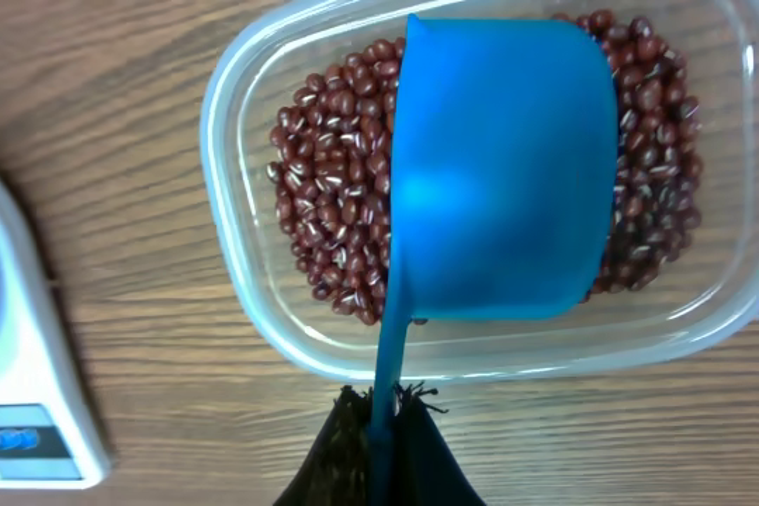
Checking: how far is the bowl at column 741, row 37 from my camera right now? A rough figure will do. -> around 166mm
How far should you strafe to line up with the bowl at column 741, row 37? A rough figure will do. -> right by 128mm
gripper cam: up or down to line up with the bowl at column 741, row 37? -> up
